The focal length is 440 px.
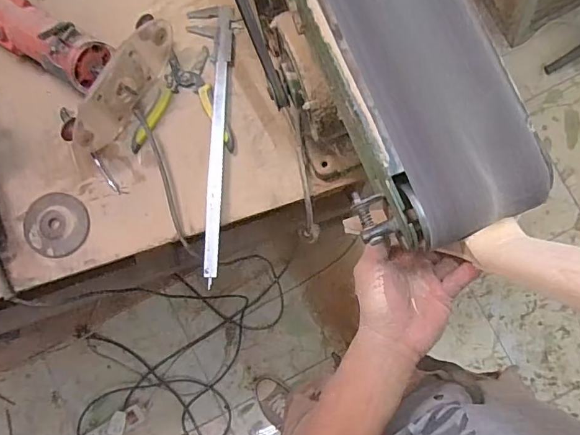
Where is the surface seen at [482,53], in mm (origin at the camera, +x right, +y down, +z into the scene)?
(152, -128, 351)

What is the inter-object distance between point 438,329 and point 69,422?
1.24 meters

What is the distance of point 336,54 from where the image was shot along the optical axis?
36.1 cm

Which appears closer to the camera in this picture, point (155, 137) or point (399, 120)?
point (399, 120)

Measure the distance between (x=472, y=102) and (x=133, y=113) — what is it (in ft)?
1.57

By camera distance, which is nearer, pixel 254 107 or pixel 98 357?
pixel 254 107

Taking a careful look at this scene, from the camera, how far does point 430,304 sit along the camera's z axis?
0.39 meters

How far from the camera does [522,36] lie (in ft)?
4.30

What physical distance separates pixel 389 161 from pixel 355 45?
0.320 ft

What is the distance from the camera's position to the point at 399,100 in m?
0.35

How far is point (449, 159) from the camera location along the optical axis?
332 mm

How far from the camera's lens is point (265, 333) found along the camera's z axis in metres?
1.27

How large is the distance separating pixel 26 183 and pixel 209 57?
31.1cm

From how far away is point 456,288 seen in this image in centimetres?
38.1

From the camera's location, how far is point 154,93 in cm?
65.0

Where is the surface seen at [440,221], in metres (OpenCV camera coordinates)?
(0.116, 0.003, 0.336)

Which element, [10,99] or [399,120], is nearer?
[399,120]

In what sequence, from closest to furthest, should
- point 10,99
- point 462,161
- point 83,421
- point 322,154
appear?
1. point 462,161
2. point 322,154
3. point 10,99
4. point 83,421

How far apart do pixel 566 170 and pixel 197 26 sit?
114.6 cm

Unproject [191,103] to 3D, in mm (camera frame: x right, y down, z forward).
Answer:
(-138, -160, 653)

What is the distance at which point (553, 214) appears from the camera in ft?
4.14

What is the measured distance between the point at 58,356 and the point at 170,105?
0.98 m

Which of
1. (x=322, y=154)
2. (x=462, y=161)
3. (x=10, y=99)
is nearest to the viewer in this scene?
(x=462, y=161)
